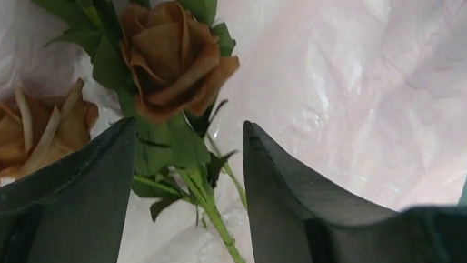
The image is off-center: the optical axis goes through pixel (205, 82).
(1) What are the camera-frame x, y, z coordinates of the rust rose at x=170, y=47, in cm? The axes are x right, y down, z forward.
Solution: (-1.3, -1.3, 14.9)
